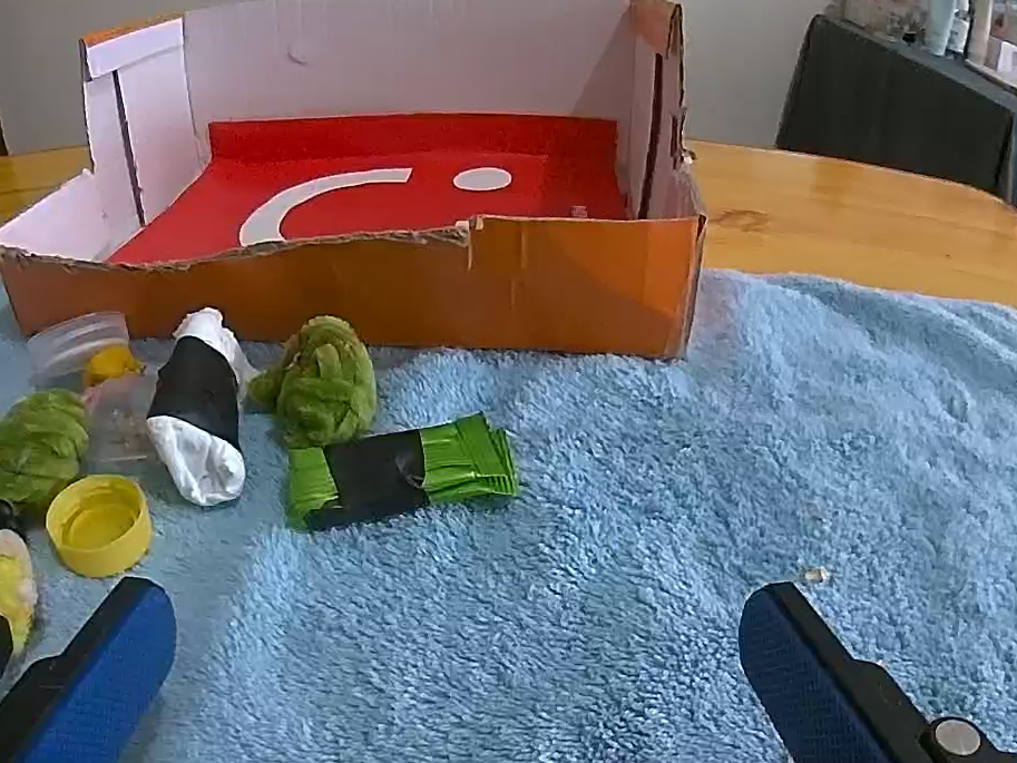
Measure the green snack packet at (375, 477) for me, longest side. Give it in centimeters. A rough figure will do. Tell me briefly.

Maybe 6 cm.

